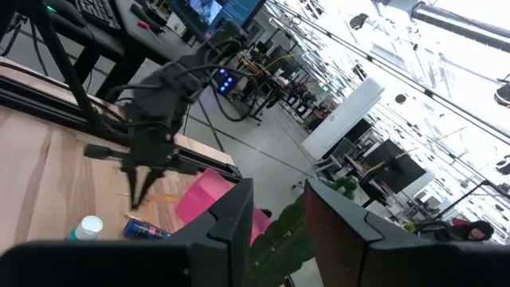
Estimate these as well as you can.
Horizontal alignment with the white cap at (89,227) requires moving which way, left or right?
Left
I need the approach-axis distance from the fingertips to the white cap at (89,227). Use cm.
18.6 centimetres
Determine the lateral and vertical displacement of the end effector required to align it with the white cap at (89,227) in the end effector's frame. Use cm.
23.2 centimetres to the left and 16.9 centimetres down
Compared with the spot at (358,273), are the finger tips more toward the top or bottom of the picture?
Top
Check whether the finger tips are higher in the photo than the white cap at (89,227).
Yes
